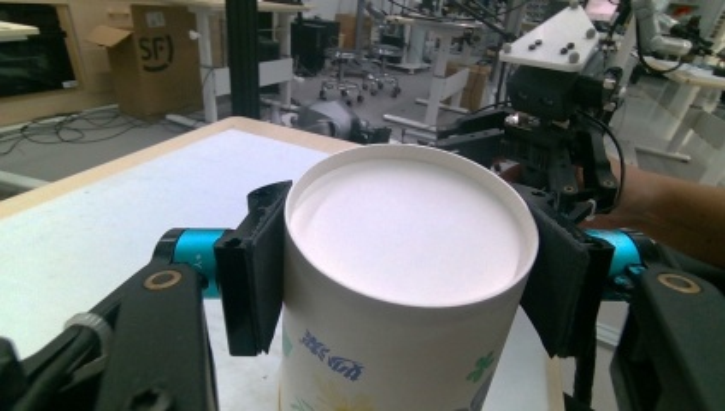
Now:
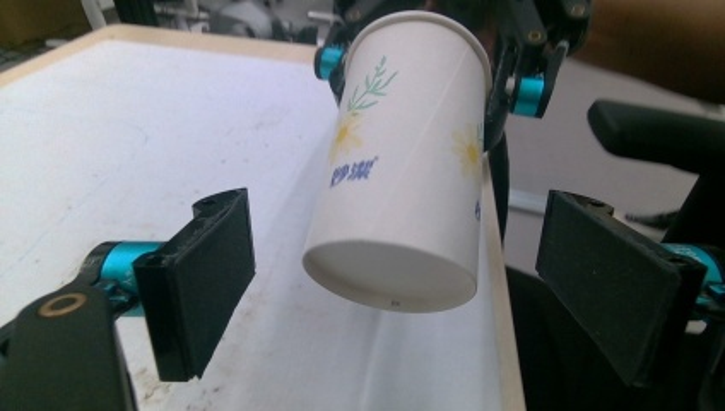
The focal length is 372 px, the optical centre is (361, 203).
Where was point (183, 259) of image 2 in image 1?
on the gripper
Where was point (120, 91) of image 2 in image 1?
[237, 172]
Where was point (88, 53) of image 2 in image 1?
[215, 139]
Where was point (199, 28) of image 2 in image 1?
[288, 117]
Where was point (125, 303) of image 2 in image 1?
on the gripper
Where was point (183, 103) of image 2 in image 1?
hidden
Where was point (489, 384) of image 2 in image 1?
out of view
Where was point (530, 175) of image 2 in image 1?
hidden
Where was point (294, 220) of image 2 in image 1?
hidden
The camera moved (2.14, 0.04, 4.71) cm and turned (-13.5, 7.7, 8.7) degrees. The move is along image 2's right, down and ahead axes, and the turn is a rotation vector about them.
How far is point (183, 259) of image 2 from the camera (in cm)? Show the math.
Same point in image 1: it moves with the camera, so can't triangulate
Estimated depth ≈ 6.8 cm
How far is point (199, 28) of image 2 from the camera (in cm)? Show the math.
Same point in image 1: (288, 117)
Lens distortion: small
Without the rotation = (288, 117) rotated by (13.5, -7.7, -8.7) degrees = (204, 30)
Parallax in x = 204 − 199 = 5 px, too small to triangulate
Estimated depth ≈ 212.0 cm
